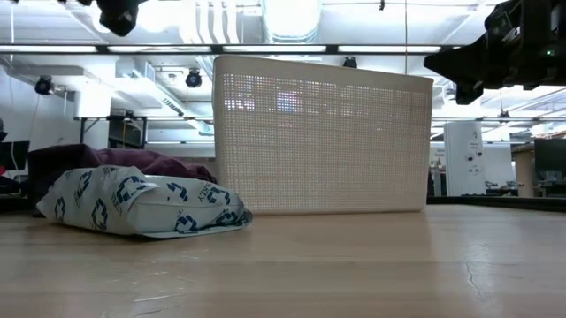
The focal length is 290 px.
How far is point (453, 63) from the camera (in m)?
0.39
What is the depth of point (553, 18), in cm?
38.3
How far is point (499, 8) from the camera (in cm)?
38.6
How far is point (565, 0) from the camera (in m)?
0.37
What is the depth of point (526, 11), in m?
0.30
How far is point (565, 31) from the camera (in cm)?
37.3
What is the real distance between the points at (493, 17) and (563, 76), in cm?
11.9
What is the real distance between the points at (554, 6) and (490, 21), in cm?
7.1
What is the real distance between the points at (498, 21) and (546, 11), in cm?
10.6
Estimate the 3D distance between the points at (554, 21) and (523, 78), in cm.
9.3
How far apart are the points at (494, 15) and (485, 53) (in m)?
0.09
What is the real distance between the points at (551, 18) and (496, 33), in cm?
6.4
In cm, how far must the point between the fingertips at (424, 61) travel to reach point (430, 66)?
1.1
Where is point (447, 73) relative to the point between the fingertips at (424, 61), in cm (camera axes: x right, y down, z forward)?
2.9, 1.9, -0.5
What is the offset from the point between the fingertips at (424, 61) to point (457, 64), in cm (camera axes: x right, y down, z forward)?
3.1, 1.3, -2.6
